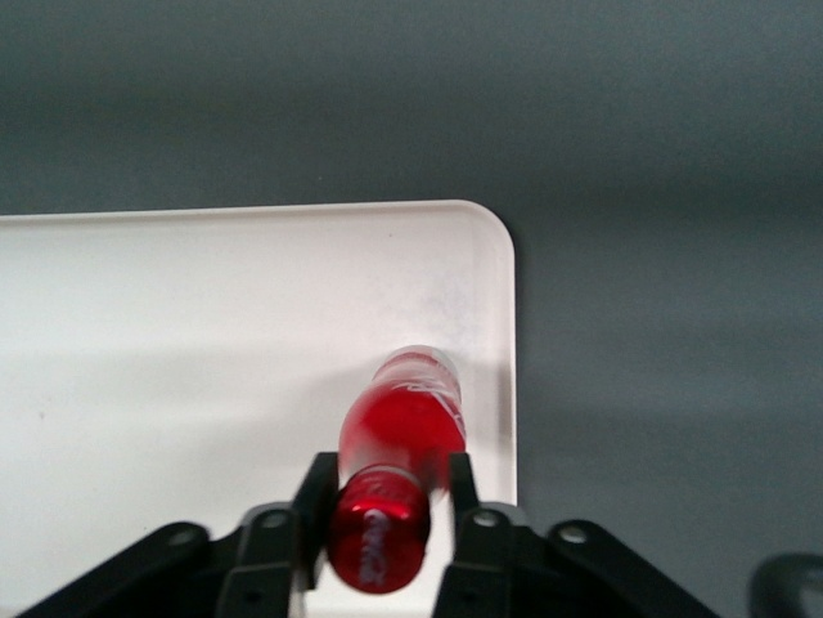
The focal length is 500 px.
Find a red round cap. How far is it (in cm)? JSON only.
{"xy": [378, 528], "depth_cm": 12.3}
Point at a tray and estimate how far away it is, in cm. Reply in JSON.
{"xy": [189, 350], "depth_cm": 31.2}
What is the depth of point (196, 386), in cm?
31.4
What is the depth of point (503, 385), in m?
0.304
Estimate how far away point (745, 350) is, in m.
0.299
